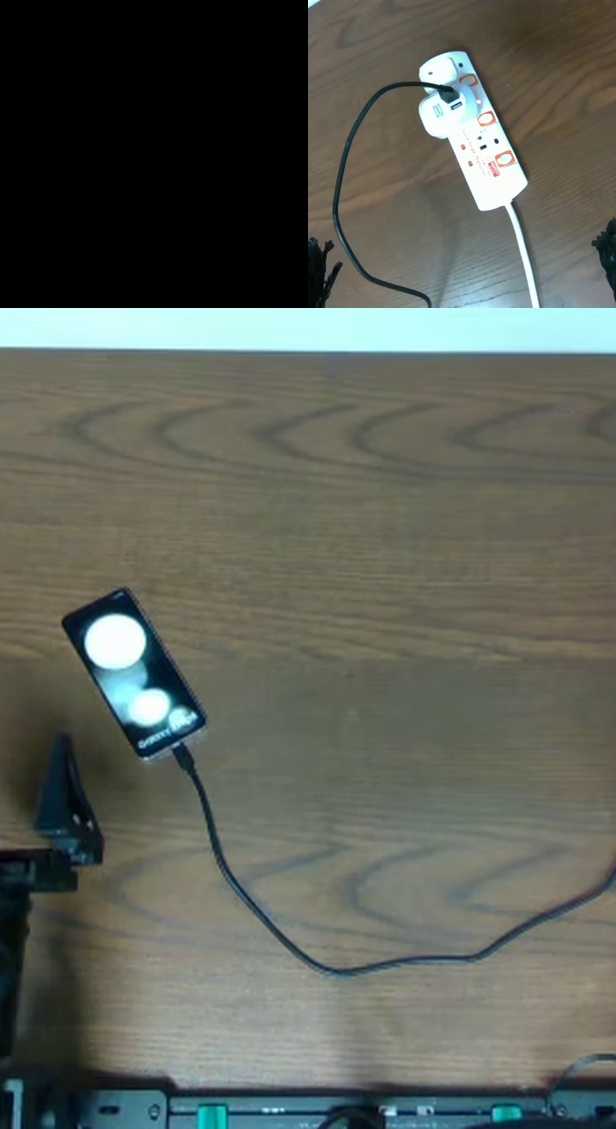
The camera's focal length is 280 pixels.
Prompt: Does the white adapter @ (439, 115) appear on the right-hand side relative to the gripper?
Response: no

Prompt: how much further forward from the fingertips to the white adapter @ (439, 115)
Use millimeters. Digits only.
Response: 235

